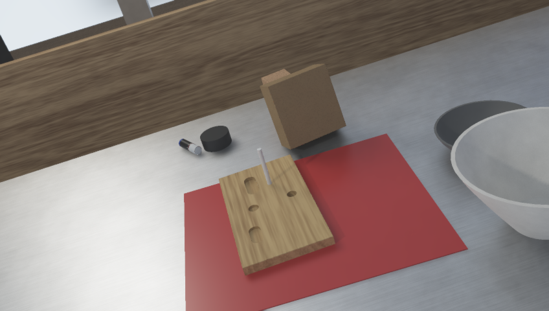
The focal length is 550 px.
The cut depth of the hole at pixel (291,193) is 7 mm.
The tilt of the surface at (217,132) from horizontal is 0°.
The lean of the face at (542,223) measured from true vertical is 32°.
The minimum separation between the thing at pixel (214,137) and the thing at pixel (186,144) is 5 mm.
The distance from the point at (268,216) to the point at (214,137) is 240 mm.
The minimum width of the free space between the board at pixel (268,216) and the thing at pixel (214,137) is 102 mm.
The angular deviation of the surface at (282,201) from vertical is 90°.
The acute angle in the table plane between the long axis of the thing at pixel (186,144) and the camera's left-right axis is 50°.
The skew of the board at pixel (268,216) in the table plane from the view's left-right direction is 77°.
